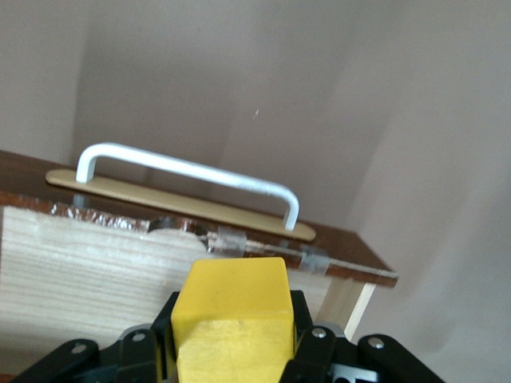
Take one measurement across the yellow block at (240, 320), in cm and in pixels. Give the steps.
Real size ≈ 4.6 cm
Edges: (172, 323), (293, 319)
Size in the image = √((293 − 172)² + (323 − 319)²) = 121 px
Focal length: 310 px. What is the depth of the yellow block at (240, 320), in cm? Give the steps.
Depth = focal length × real size ÷ size in the image = 310 × 4.6 ÷ 121 = 11.8 cm
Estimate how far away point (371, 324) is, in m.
0.476
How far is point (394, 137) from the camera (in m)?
0.382
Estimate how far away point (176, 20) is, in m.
0.317
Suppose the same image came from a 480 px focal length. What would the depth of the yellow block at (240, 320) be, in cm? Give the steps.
Depth = focal length × real size ÷ size in the image = 480 × 4.6 ÷ 121 = 18.2 cm
